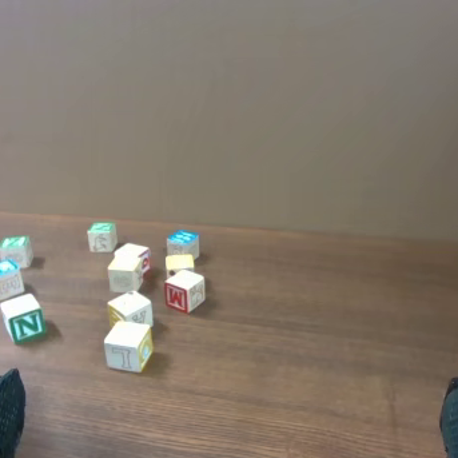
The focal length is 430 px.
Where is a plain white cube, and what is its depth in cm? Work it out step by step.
Pixel: (128, 347)
Edges: (104, 347), (152, 347)
Size in the image = 152 - 104 = 48 px
Real size ≈ 4.0 cm
Depth = focal length * real size / size in the image = 430 * 4.0 / 48 = 35.8 cm
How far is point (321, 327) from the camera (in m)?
0.426
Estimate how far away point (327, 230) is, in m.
0.638
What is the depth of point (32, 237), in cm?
61.6
